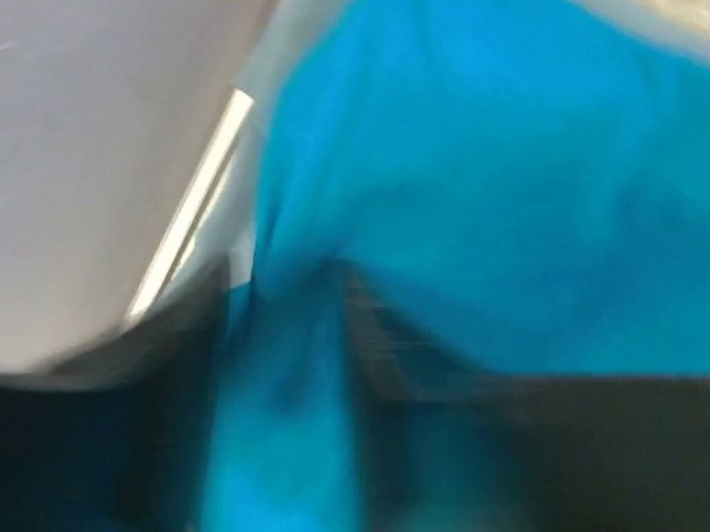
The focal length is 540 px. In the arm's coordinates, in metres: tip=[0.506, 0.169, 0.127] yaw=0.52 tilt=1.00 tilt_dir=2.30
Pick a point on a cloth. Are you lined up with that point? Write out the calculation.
Cloth: pixel (524, 168)
Spot straight below the gripper: (342, 265)
Gap right in the picture ~ 0.068 m
Gap up in the picture ~ 0.036 m
Picture right, in the arm's axes = (cos(yaw), sin(yaw)) = (cos(0.52), sin(0.52)) = (0.868, 0.497)
Picture up, in the arm's axes = (-sin(yaw), cos(yaw)) = (-0.497, 0.868)
Move = gap right * picture right + gap up * picture up = 0.068 * (0.868, 0.497) + 0.036 * (-0.497, 0.868) = (0.041, 0.065) m
Target = tip + move = (0.506, 0.169) + (0.041, 0.065) = (0.547, 0.234) m
Distance to move = sqrt(0.041**2 + 0.065**2) = 0.077 m
Lined up (within 0.02 m)? 0.077 >= 0.02, so no
